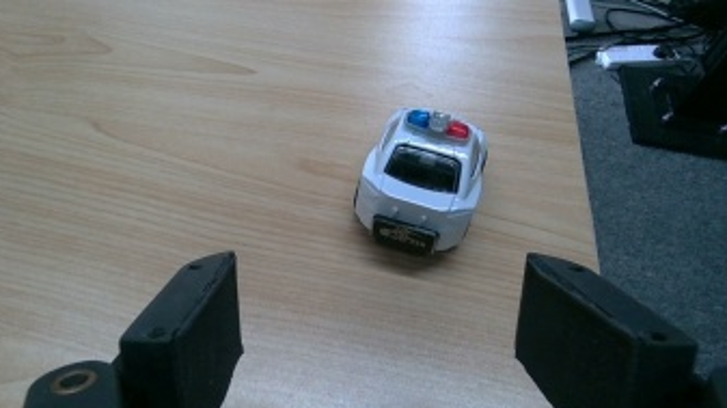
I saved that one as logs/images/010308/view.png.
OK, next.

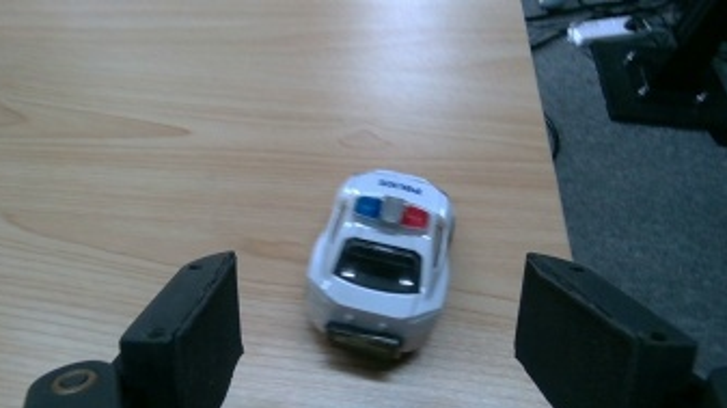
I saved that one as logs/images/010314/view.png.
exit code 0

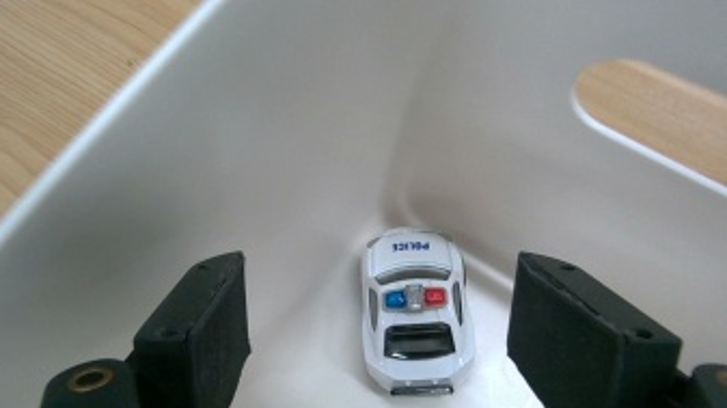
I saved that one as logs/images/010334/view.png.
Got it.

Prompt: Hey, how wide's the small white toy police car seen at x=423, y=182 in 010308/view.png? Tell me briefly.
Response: Best guess: 1.5 in.

